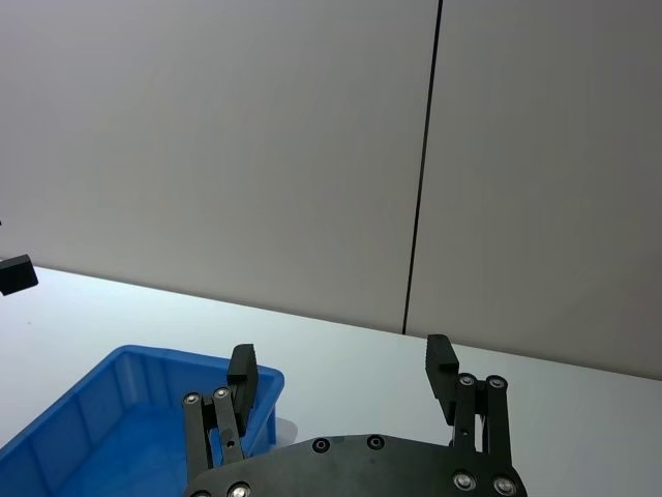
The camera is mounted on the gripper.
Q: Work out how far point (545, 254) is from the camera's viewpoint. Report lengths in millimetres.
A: roughly 490 mm
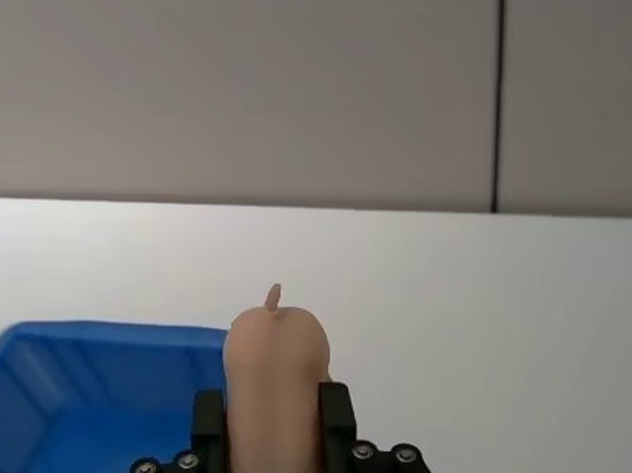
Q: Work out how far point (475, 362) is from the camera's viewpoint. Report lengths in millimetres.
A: roughly 381 mm
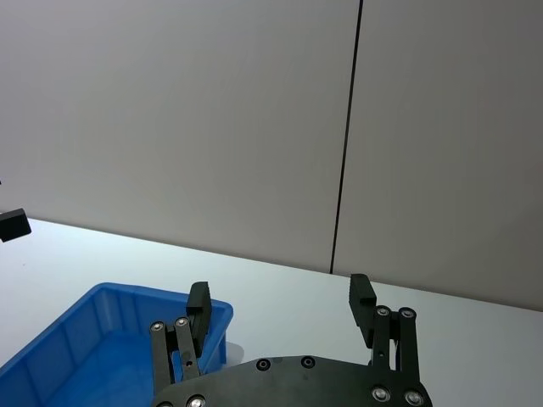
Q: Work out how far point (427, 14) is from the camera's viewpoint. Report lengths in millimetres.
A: roughly 407 mm
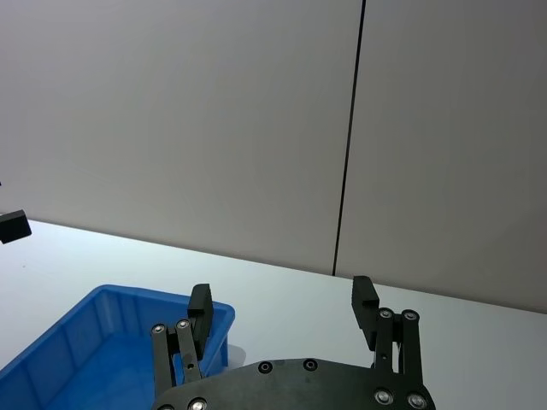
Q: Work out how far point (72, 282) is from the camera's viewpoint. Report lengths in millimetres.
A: roughly 533 mm
